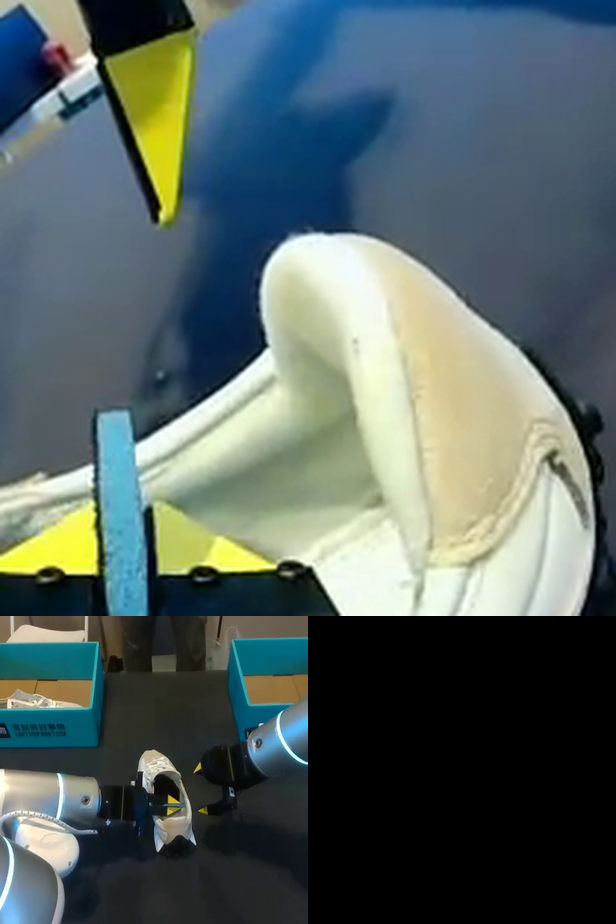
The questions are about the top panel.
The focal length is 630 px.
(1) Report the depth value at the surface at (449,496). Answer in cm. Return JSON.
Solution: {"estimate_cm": 7.4}
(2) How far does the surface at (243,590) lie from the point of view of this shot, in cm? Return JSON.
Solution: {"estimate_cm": 8.2}
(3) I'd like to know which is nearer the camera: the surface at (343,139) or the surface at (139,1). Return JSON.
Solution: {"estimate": "surface at (139,1)"}
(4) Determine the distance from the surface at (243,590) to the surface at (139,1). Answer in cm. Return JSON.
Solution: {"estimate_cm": 11.2}
